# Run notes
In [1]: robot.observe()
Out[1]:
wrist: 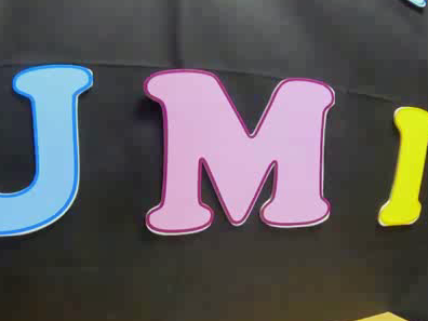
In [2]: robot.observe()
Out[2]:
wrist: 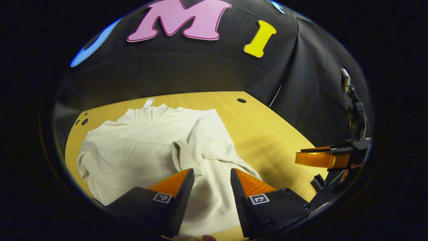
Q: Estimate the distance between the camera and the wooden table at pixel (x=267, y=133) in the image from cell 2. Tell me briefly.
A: Somewhere near 370mm.
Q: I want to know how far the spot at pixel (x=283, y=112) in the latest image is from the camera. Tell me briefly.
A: About 639mm from the camera.
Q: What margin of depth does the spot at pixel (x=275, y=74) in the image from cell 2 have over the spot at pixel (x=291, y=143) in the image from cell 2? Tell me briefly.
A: Looks like 213mm.
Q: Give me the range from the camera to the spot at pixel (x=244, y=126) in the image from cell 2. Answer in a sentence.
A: The camera is 375mm from the spot at pixel (x=244, y=126) in the image from cell 2.
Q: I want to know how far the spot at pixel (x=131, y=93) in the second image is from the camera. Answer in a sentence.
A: The camera is 370mm from the spot at pixel (x=131, y=93) in the second image.
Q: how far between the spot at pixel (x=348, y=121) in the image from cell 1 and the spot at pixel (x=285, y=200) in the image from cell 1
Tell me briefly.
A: 229mm or so.
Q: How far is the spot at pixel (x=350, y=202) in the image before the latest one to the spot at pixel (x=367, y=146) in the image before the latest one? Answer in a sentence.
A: That's roughly 137mm.
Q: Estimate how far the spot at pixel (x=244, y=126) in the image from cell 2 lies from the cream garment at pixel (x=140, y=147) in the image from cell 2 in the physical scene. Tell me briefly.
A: Roughly 344mm in a straight line.
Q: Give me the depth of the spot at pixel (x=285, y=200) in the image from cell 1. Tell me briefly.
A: About 632mm from the camera.
